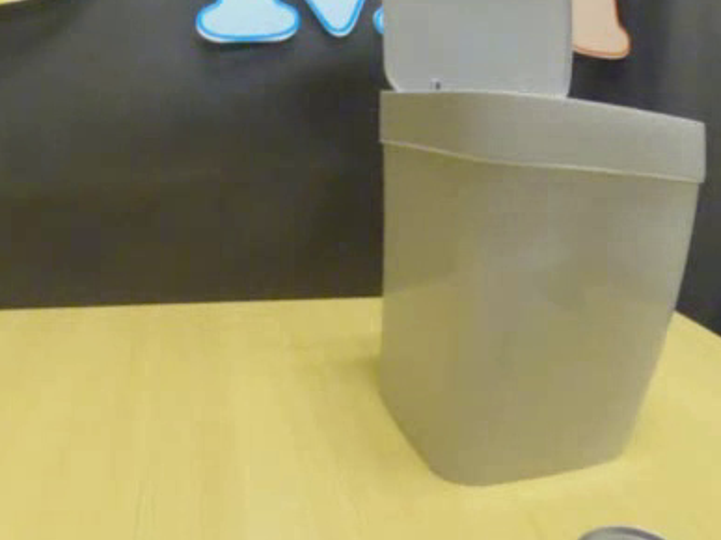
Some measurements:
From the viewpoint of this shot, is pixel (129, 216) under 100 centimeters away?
Yes.
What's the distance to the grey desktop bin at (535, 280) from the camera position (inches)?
It's about 15.4 inches away.
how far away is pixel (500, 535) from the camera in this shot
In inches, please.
Its depth is about 14.9 inches.
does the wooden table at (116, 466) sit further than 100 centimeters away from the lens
No.
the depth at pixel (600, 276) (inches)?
It's 16.1 inches away.
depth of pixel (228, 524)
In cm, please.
Its depth is about 36.8 centimeters.
